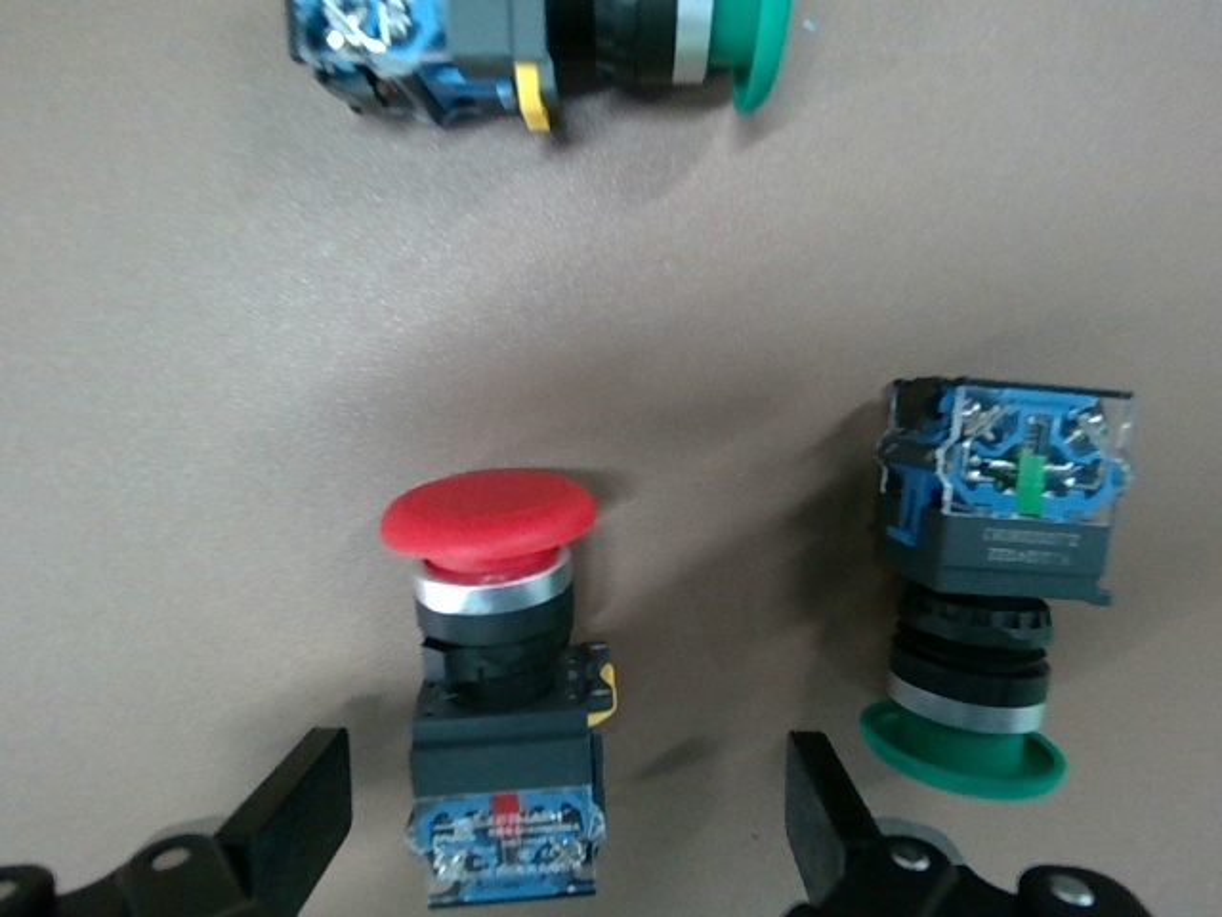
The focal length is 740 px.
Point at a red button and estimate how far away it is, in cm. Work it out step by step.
Pixel: (478, 524)
Endpoints: (382, 524), (592, 524)
Size in the image = 592 - 382 = 210 px
Actual size ≈ 3.8 cm
Depth = focal length × actual size / size in the image = 740 × 3.8 / 210 = 13.4 cm
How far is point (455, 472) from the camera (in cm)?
15.5
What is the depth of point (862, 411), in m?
0.16
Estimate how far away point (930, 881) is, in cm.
9.9
